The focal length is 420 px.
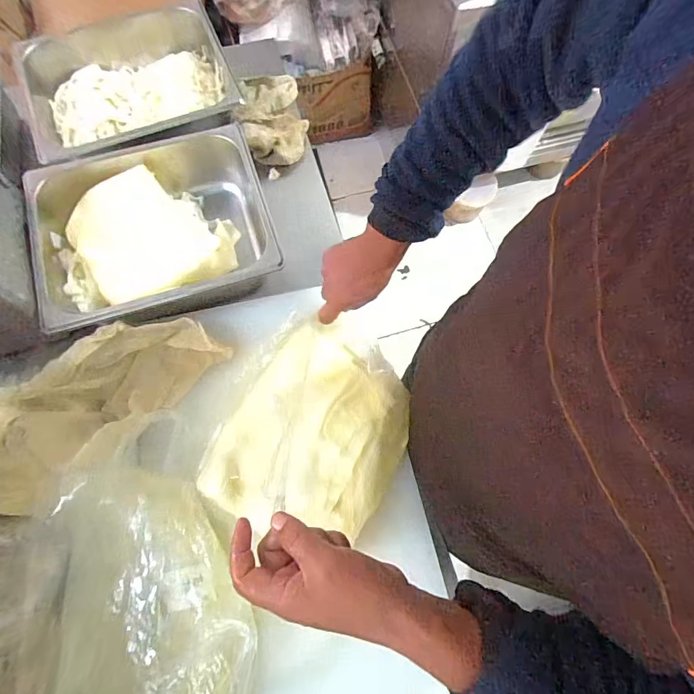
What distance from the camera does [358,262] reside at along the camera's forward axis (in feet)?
1.765

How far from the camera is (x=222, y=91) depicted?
756mm

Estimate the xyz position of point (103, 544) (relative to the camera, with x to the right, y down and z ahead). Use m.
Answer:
(-0.290, 0.236, 0.506)

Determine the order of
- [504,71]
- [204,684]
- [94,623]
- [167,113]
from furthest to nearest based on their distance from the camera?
[167,113] > [94,623] > [204,684] > [504,71]

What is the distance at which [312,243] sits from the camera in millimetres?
1403

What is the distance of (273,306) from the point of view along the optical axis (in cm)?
65.8

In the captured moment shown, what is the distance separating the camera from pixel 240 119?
0.703 metres

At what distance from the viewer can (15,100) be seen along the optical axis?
78.8 cm

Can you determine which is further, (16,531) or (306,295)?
(306,295)

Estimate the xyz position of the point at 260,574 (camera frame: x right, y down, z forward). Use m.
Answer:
(-0.067, 0.177, 0.329)

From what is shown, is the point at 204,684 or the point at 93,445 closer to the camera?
the point at 204,684

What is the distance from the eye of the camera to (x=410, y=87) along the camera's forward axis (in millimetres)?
1417

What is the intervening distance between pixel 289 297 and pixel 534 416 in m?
0.386

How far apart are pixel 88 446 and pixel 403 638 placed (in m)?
0.409

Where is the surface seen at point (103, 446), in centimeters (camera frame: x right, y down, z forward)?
(-29.2, 11.9, 50.7)

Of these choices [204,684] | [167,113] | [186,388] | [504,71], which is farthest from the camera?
[167,113]

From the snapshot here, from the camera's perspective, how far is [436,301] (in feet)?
5.121

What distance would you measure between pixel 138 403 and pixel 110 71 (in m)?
0.616

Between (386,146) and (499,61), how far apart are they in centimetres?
134.6

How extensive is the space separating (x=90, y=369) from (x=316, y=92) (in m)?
1.187

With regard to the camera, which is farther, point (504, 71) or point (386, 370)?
point (386, 370)

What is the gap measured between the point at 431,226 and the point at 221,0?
1.223m

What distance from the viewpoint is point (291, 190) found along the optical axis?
132.1 cm
